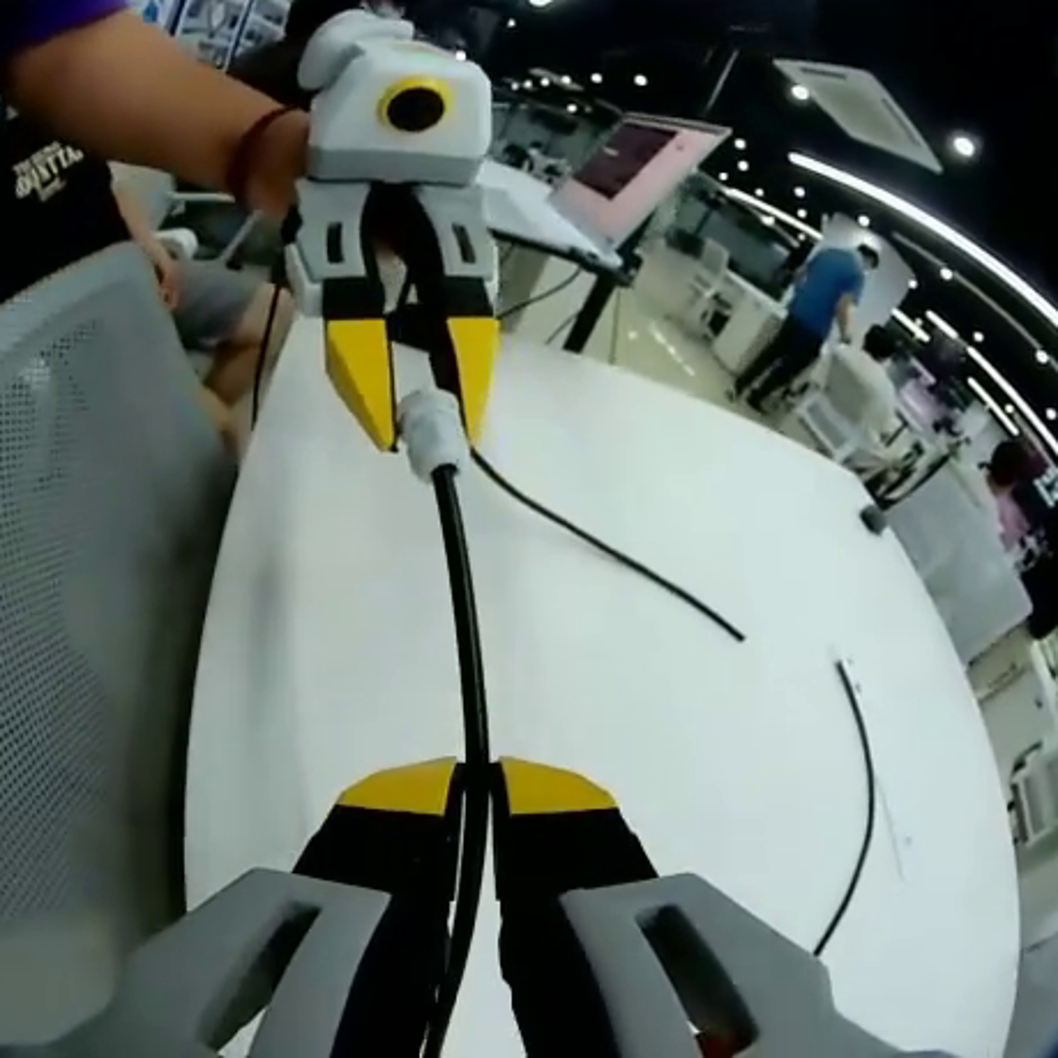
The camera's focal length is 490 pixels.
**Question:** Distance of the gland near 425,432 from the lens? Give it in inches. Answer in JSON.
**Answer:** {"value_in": 5.9}

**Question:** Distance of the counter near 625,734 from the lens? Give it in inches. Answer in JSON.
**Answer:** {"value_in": 10.9}

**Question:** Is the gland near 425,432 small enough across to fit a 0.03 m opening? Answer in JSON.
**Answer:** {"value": true}

